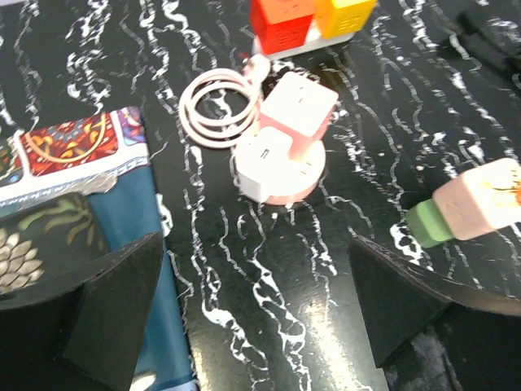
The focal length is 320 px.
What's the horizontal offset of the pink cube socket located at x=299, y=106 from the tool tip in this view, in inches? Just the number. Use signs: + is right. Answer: 1.5
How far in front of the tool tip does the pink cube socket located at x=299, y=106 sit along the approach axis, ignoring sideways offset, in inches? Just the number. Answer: 7.3
